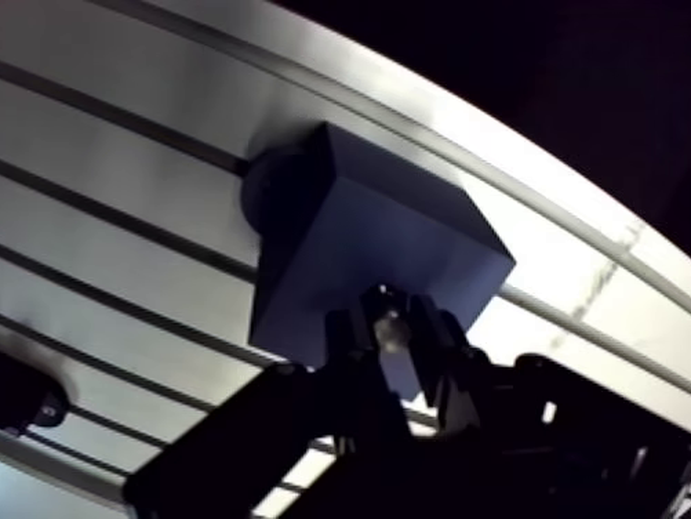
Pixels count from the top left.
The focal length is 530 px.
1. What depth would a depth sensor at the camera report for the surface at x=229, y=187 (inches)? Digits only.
9.4
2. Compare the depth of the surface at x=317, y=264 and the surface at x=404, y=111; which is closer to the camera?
surface at x=317, y=264
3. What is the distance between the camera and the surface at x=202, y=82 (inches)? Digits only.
8.5
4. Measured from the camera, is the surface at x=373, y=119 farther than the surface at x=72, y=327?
No
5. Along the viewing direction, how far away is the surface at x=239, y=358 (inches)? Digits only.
11.5
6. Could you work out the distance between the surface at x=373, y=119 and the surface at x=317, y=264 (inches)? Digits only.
3.4
